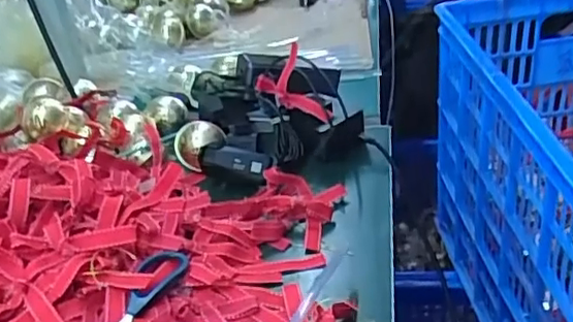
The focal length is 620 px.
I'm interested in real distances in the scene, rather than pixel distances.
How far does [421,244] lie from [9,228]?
39.60 inches

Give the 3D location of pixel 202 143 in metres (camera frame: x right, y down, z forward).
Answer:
(-0.093, -0.019, 0.696)

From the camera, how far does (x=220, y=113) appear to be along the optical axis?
2.458 feet

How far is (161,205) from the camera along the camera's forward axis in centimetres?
57.2

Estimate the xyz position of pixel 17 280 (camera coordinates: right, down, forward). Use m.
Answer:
(-0.213, 0.094, 0.491)

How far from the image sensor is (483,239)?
33.23 inches

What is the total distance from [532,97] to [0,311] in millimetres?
819

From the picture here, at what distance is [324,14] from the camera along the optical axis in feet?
3.624

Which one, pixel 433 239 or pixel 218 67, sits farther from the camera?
pixel 433 239

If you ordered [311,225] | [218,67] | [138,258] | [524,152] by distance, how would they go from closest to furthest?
1. [138,258]
2. [311,225]
3. [524,152]
4. [218,67]

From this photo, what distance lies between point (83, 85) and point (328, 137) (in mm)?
364

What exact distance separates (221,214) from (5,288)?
20.9 cm

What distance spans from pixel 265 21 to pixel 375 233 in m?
0.610

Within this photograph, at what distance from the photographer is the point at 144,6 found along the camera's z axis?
3.571ft

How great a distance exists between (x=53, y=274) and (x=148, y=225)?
3.53 inches

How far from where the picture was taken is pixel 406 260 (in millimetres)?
1319

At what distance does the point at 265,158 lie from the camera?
660mm

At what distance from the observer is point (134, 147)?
26.87 inches

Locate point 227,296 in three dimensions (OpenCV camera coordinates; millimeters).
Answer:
(-50, 115, 521)

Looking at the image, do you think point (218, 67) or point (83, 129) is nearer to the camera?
point (83, 129)

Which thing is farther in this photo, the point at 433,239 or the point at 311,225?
the point at 433,239

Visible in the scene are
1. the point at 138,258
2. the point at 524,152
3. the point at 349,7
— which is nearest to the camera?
the point at 138,258

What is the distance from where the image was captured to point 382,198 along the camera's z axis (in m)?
0.632
